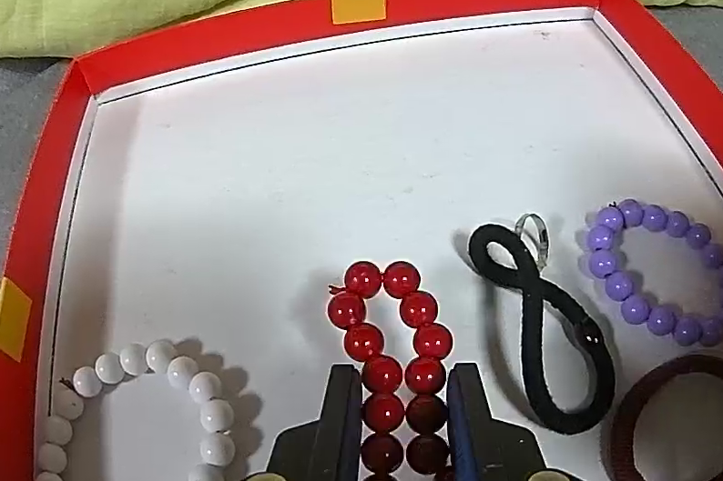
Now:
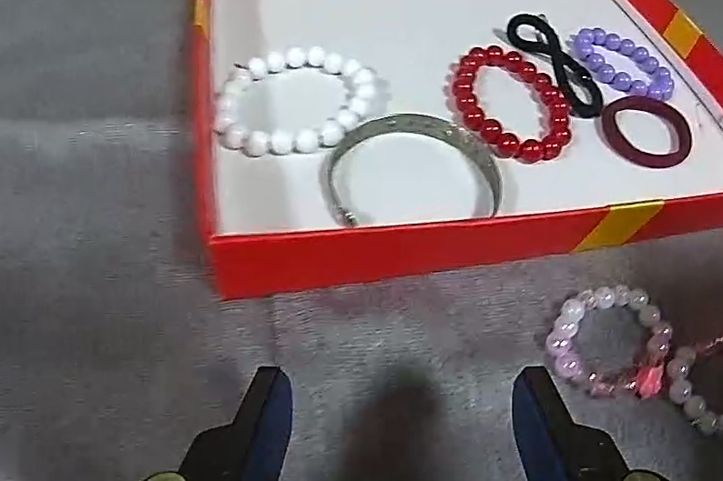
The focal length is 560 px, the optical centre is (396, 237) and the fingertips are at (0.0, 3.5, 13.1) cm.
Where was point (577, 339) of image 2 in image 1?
out of view
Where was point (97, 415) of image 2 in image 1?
out of view
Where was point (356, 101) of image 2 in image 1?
[216, 442]
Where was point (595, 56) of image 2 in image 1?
[616, 272]
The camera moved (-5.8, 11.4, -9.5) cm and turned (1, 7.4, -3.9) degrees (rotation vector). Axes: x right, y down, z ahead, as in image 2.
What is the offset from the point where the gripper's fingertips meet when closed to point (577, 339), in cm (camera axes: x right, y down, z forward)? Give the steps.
Same point in image 1: out of view, so can't triangulate
Estimated depth ≈ 17.6 cm
Right of the camera ≈ 6.0 cm
Down from the camera ≈ 3.4 cm
Offset = (right, down, depth) - fingertips = (6.0, 3.4, 17.6) - (0.0, 3.5, 13.1) = (6.0, -0.1, 4.5) cm
If I closed now, would that point be between the fingertips? no
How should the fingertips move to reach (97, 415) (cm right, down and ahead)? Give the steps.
Same point in image 1: out of view, so can't triangulate
Estimated depth ≈ 13.8 cm
Right of the camera ≈ -8.5 cm
Down from the camera ≈ 5.1 cm
Offset = (right, down, depth) - fingertips = (-8.5, 5.1, 13.8) - (0.0, 3.5, 13.1) = (-8.5, 1.6, 0.7) cm
If I closed now, would that point be between the fingertips? no
